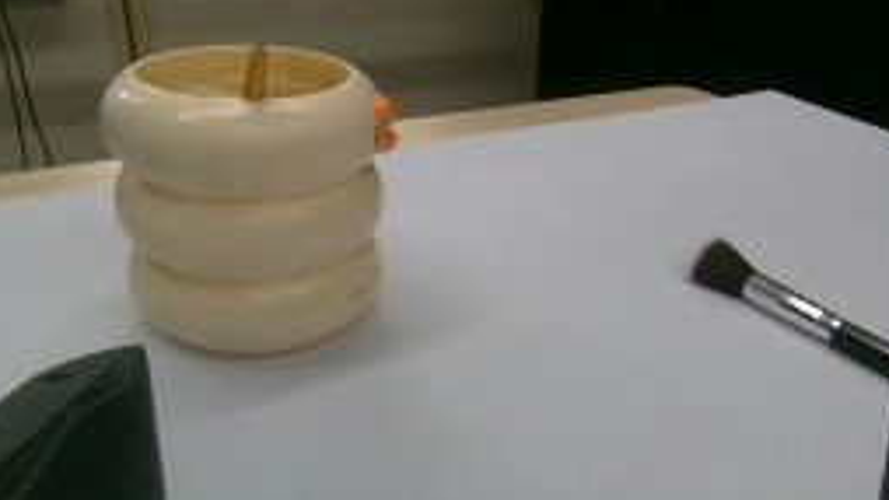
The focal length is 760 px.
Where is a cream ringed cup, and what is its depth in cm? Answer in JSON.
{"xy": [243, 201], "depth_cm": 26.2}
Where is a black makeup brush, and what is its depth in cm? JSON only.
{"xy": [799, 309], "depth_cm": 33.9}
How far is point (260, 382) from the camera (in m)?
0.287
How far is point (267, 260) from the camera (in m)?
0.273
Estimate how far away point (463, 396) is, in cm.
28.6
